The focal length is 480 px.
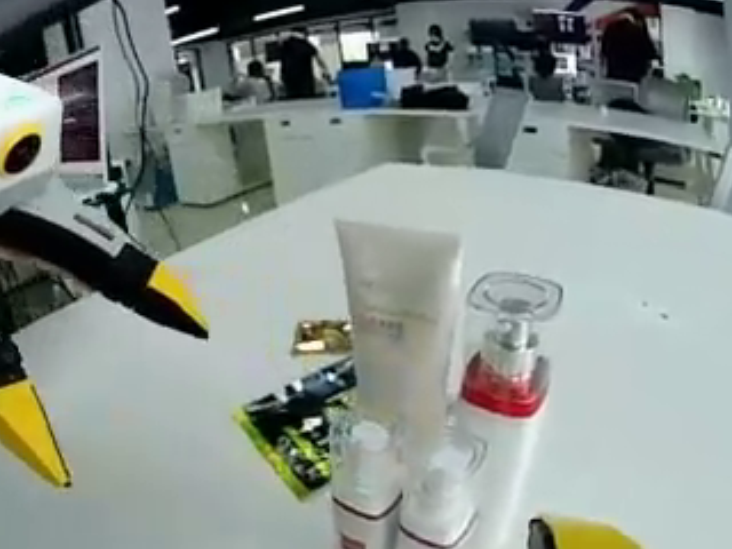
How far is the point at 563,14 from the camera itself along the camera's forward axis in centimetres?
428.0

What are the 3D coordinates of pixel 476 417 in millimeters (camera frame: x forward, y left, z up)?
(203, -51, -61)

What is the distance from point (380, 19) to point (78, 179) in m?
5.10

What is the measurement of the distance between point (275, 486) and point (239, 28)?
5503 millimetres

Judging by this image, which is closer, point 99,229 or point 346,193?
point 99,229

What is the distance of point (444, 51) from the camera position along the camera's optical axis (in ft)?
15.96

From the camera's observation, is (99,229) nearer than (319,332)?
Yes

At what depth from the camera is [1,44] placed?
1.966 ft

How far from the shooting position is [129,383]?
0.42 meters

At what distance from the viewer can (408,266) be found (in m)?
0.21

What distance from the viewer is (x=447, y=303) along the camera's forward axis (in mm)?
207

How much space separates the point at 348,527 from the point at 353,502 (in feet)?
0.07

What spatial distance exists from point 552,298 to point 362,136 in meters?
2.67

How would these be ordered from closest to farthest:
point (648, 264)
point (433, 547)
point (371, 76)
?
1. point (433, 547)
2. point (648, 264)
3. point (371, 76)

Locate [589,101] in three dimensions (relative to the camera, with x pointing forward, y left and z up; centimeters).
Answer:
(330.2, -178.5, 132.7)

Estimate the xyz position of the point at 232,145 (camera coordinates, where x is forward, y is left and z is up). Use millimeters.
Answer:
(3844, 1078, 1100)

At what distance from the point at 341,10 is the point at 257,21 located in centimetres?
95.4

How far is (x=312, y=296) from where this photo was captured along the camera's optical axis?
0.59m

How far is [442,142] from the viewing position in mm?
2859

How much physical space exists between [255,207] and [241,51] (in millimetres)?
2413

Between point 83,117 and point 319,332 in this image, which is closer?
point 319,332

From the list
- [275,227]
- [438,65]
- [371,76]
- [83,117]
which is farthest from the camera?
[438,65]

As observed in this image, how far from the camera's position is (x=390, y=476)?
0.627 feet
